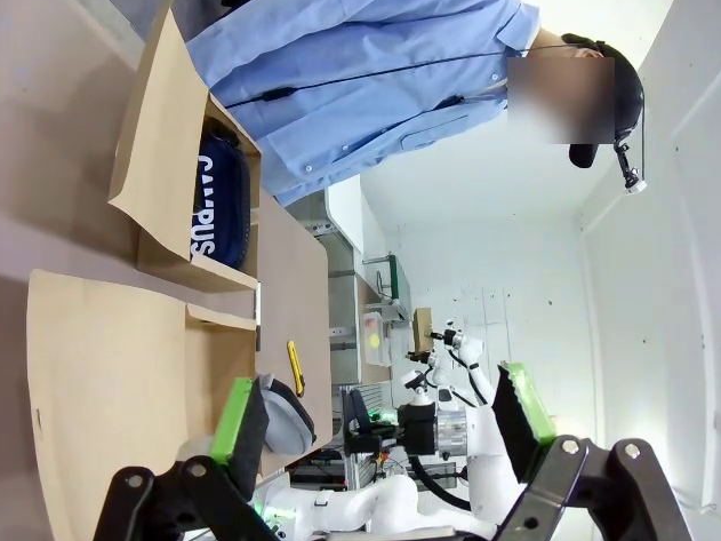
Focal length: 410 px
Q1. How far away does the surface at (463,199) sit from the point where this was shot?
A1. 345.5 cm

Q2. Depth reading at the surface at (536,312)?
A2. 337.8 cm

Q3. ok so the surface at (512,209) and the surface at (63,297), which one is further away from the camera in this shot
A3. the surface at (512,209)

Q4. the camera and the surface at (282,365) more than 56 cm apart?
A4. yes

